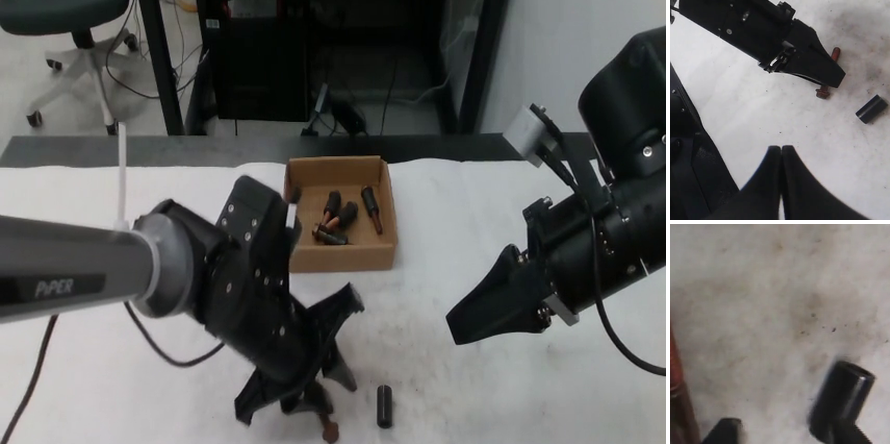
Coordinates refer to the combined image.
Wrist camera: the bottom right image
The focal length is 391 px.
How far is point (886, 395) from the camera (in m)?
0.208
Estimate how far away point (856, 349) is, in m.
0.176
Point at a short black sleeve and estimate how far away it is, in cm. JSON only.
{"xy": [842, 397], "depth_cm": 16.4}
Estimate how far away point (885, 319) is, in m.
0.180
